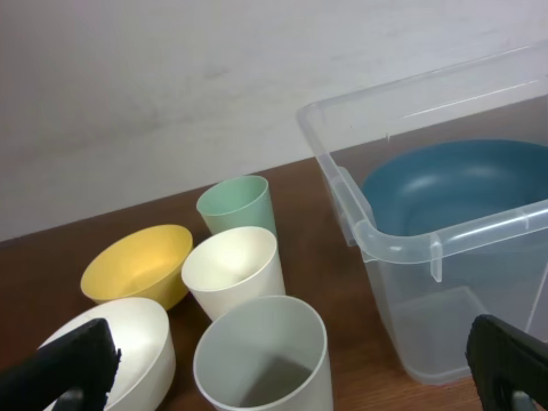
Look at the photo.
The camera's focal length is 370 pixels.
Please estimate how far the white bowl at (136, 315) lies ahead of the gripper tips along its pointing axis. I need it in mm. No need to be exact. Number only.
180
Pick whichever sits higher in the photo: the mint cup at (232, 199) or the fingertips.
the mint cup at (232, 199)
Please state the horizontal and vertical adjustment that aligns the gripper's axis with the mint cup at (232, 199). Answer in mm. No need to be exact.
69 left / 97 down
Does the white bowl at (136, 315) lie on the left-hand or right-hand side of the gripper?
left
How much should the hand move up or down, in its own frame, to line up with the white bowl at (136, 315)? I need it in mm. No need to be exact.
158 down
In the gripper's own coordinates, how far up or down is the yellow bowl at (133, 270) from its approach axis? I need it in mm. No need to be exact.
183 down
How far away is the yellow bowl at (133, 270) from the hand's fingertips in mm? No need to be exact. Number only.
386
